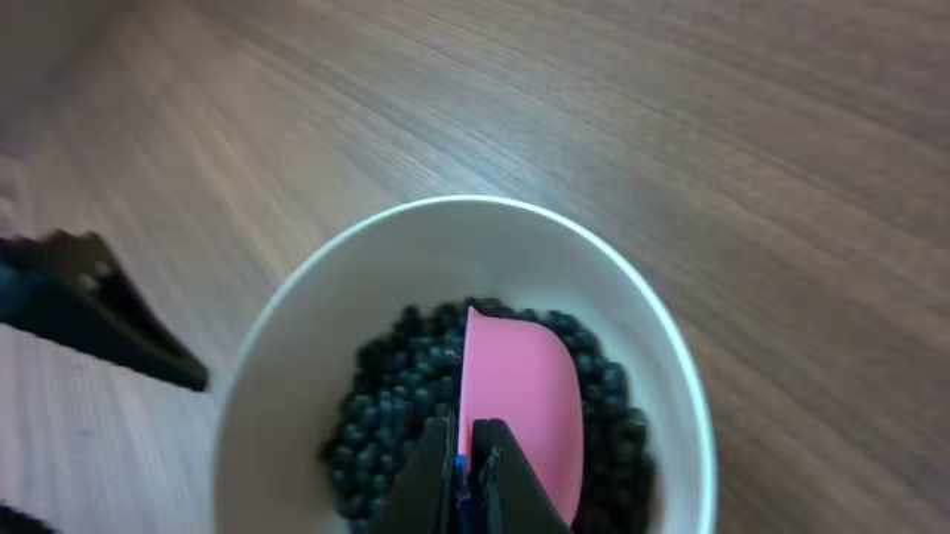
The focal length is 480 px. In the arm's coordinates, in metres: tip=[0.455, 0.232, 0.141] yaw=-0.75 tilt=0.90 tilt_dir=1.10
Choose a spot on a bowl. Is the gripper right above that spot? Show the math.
Bowl: pixel (443, 249)
Spot straight below the gripper: (575, 465)
Error right in the image ≈ -0.038 m
Error up in the image ≈ 0.082 m
Image right, in the arm's axes = (cos(yaw), sin(yaw)) = (cos(-0.75), sin(-0.75)) = (0.732, -0.682)
Image up, in the arm's axes = (-sin(yaw), cos(yaw)) = (0.682, 0.732)
Move = error right × image right + error up × image up = -0.038 × (0.732, -0.682) + 0.082 × (0.682, 0.732) = (0.028, 0.086) m
Goal = tip + move = (0.455, 0.232) + (0.028, 0.086) = (0.483, 0.318) m
Distance to move = √(0.028² + 0.086²) = 0.090 m
Lined up (within 0.02 m)? 0.090 ≥ 0.02, so no
